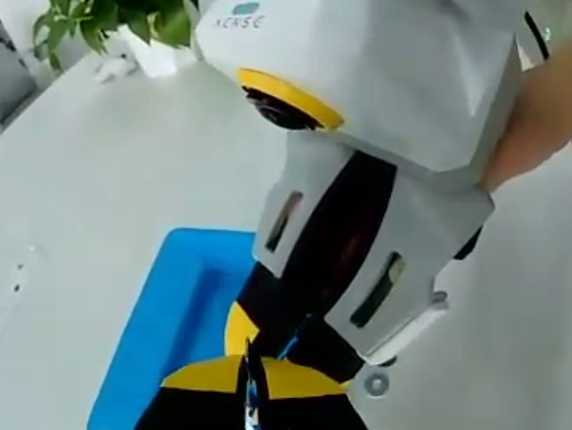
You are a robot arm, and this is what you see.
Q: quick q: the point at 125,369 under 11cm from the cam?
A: nope
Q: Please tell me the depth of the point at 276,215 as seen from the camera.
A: 13.8cm
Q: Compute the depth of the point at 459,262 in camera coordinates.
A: 23.6cm
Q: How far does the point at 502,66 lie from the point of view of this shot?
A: 6.0cm
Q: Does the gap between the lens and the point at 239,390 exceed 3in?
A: yep
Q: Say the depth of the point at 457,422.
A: 16.6cm
